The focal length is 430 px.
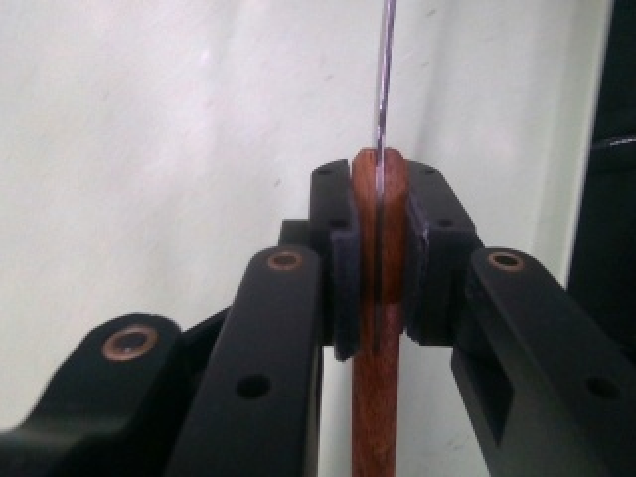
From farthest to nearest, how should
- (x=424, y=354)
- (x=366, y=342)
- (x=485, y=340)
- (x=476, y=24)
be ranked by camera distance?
(x=476, y=24), (x=424, y=354), (x=366, y=342), (x=485, y=340)

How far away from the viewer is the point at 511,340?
6.2 cm

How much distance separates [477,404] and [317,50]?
6.19 inches

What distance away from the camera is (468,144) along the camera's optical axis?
18.0cm

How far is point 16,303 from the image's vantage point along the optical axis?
161mm

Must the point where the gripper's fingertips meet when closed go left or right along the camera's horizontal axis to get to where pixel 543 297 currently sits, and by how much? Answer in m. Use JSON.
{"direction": "right", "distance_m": 0.026}

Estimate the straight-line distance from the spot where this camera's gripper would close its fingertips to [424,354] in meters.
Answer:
0.08

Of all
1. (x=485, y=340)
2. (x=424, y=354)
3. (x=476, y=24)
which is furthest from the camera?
(x=476, y=24)

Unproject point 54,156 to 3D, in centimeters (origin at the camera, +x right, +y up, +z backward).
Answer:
(-10.1, 3.2, -17.1)

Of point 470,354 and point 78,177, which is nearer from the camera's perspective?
point 470,354

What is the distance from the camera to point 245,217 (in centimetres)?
17.1

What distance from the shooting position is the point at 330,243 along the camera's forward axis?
8.6cm

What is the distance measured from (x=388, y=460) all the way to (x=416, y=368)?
6.4 centimetres

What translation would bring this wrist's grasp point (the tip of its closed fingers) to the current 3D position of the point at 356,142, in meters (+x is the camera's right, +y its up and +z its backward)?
(0.005, 0.035, -0.070)

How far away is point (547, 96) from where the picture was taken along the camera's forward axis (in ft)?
0.61

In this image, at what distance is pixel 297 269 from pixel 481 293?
0.03 metres

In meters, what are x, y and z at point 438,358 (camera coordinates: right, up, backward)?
(0.047, -0.046, -0.164)

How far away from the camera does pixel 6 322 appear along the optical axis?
0.16 meters

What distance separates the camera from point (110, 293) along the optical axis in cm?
16.3

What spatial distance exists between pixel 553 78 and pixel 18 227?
0.749ft

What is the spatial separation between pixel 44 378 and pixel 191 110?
11.3 centimetres

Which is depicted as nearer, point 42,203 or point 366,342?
point 366,342

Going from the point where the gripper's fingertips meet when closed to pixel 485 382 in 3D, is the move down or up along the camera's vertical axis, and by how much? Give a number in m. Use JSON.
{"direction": "down", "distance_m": 0.030}

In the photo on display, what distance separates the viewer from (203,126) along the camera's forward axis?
17.6 centimetres

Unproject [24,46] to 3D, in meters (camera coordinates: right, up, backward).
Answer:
(-0.117, 0.077, -0.178)

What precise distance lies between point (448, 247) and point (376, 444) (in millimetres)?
51

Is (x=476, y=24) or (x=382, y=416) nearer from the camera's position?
(x=382, y=416)
